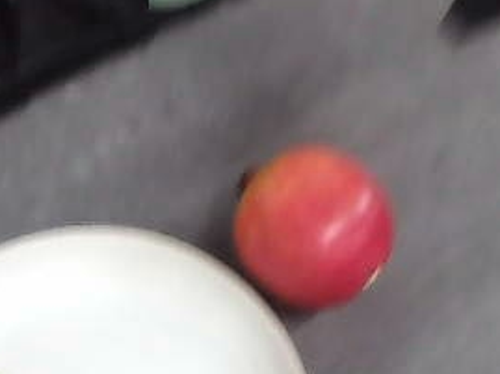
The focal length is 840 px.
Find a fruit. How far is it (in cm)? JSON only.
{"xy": [315, 222], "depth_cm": 40.9}
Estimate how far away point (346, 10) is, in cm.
58.5
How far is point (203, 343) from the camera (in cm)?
42.6
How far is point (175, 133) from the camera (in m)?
0.504
